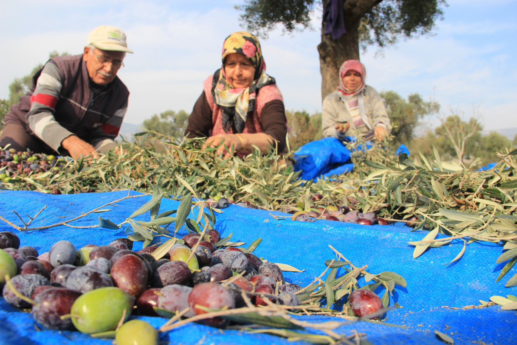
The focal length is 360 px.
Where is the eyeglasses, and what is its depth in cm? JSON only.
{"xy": [108, 61], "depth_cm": 170.3}
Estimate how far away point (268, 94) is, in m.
1.733
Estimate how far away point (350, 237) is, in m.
0.768
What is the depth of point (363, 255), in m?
0.756
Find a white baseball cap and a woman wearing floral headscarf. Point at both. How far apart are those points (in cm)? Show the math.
White baseball cap: at (108, 39), depth ≈ 165.4 cm
Woman wearing floral headscarf: at (240, 101), depth ≈ 168.5 cm
Gap in the image plane ≈ 65.8 cm
Depth gap = 168.5 - 165.4 = 3.1 cm
Straight-line distance = sqrt(gap in the image plane^2 + depth gap^2) = sqrt(65.8^2 + 3.1^2) = 65.9 cm
